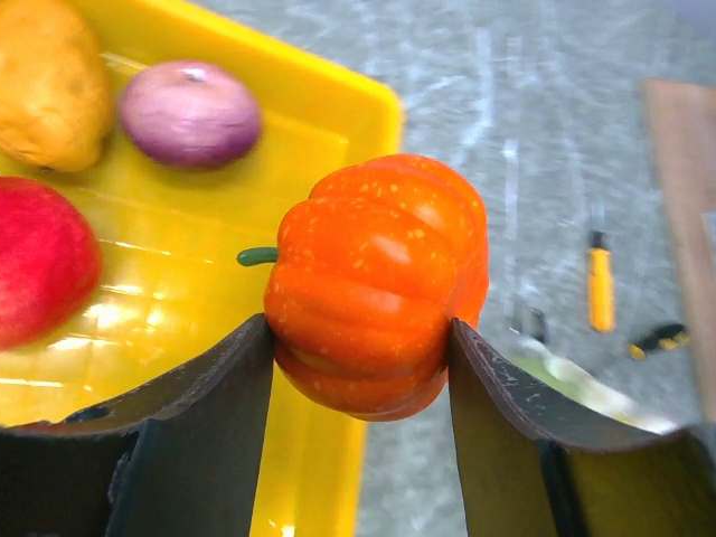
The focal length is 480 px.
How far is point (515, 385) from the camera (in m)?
0.092
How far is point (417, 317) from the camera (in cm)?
12.7
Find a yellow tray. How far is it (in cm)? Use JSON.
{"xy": [303, 84], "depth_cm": 30.9}
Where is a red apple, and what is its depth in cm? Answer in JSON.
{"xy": [2, 263], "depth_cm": 19.9}
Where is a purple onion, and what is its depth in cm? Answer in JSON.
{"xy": [190, 112], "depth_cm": 25.6}
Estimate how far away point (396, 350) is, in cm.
12.5
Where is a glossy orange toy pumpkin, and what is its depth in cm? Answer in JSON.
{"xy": [376, 269], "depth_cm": 12.2}
